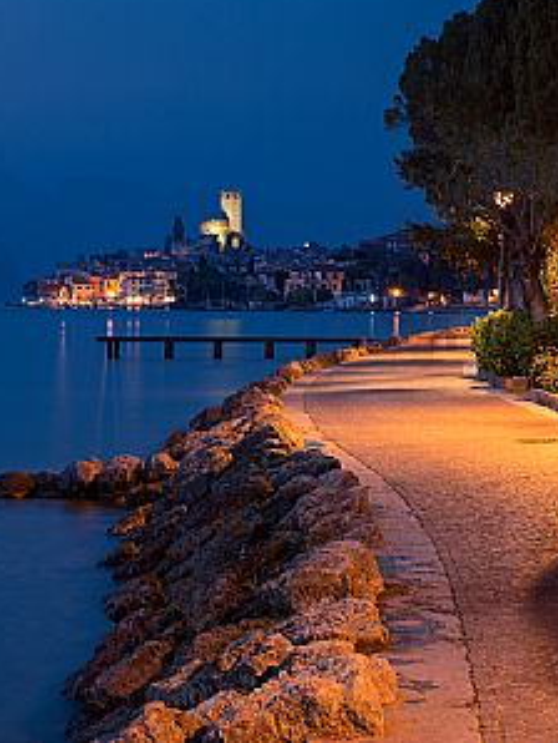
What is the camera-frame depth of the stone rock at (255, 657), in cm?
718.8
